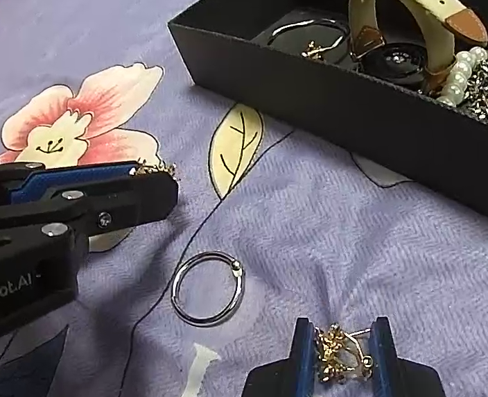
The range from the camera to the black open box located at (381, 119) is 14.3 centimeters.
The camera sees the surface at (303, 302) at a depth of 13.8 centimeters.
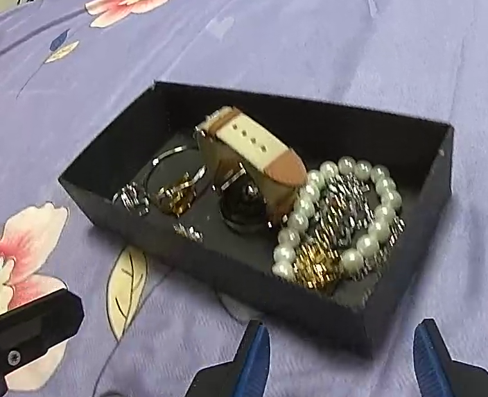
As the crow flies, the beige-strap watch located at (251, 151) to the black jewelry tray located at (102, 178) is 13.2 centimeters.
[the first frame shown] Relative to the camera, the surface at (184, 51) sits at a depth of 21.9 centimeters.
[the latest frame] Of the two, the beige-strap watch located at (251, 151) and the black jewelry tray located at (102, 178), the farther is the black jewelry tray.
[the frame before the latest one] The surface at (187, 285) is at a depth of 15.9 centimeters.
